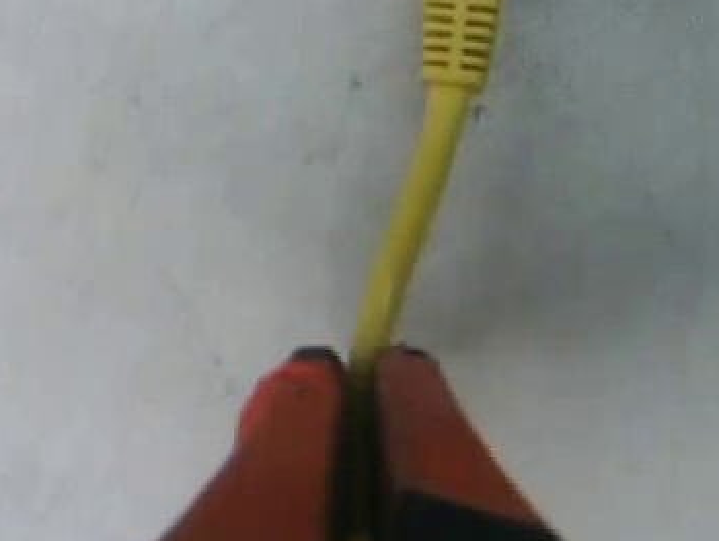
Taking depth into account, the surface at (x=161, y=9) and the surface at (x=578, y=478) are 9 cm apart.
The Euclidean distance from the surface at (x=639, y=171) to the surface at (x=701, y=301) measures 2 cm.
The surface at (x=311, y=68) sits 14 cm from the camera.
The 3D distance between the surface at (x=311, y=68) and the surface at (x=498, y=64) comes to 3 cm.
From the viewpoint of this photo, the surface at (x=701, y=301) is 14 cm away.
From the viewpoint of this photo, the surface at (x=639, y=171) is 14 cm away.
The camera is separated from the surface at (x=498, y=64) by 14 cm.
